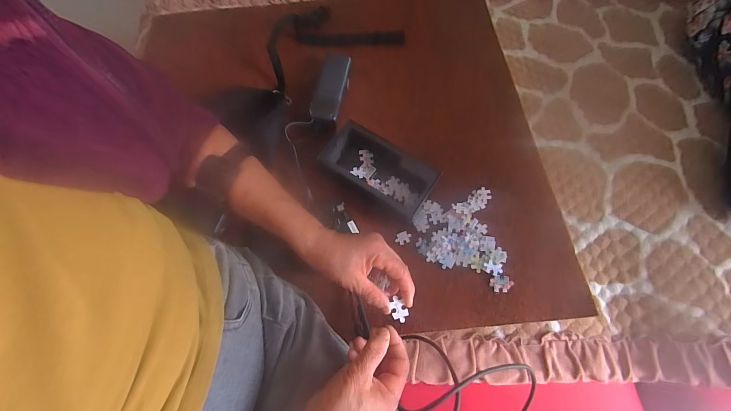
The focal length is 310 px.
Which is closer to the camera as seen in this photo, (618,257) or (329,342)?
(329,342)

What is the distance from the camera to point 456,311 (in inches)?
17.30

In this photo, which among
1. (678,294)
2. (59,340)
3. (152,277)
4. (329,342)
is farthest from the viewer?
(678,294)

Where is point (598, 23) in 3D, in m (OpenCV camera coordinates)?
(0.500, -0.391, 0.660)

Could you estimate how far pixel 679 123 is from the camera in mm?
552

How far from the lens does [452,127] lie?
590mm

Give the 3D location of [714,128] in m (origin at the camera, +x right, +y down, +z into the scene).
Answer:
(0.629, -0.139, 0.555)

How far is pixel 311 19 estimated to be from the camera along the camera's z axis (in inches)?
26.08

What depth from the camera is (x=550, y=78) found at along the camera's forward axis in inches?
24.61

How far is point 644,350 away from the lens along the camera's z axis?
43.3 cm

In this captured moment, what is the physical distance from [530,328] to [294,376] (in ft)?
1.07

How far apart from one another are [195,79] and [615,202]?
82.2 cm

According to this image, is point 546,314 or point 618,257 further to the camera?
point 618,257

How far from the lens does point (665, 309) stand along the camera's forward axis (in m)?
0.44

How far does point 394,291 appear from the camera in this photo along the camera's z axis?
1.212ft

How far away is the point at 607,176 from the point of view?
52.5cm

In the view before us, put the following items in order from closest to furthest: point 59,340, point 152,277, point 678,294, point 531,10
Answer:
point 59,340 < point 152,277 < point 678,294 < point 531,10

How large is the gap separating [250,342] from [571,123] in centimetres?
63.8

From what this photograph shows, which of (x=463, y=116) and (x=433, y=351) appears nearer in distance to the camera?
(x=433, y=351)

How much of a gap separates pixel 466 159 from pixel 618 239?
0.881 ft

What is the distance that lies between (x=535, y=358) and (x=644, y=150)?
1.345ft

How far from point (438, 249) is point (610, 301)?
271 mm

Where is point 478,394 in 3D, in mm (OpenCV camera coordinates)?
(152, 254, 413)
